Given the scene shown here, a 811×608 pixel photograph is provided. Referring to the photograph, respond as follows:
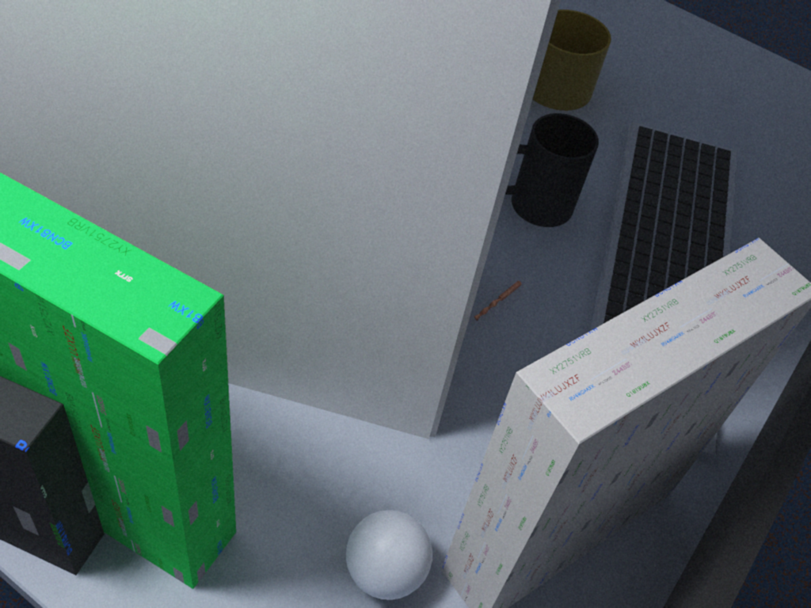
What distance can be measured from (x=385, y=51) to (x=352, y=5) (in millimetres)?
32

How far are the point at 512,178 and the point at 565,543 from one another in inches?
18.96

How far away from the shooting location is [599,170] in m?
1.068

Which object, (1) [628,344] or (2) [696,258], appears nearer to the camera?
(1) [628,344]

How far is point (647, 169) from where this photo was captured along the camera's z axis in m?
1.059

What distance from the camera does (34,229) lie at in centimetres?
51.7

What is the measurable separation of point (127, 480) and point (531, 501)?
268 mm

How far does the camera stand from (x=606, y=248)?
3.238ft

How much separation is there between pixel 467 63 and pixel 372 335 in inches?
10.63

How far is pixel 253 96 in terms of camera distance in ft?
1.867

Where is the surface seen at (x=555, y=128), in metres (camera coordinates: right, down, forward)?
(0.159, -0.186, 0.979)

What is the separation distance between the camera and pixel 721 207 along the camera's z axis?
1.030 m

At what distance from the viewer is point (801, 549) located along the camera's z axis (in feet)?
5.990

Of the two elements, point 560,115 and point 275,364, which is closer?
point 275,364

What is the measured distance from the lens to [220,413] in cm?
58.6

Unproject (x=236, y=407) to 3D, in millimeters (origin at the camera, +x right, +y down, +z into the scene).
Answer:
(-149, 91, 816)

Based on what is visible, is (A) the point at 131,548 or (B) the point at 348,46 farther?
(A) the point at 131,548
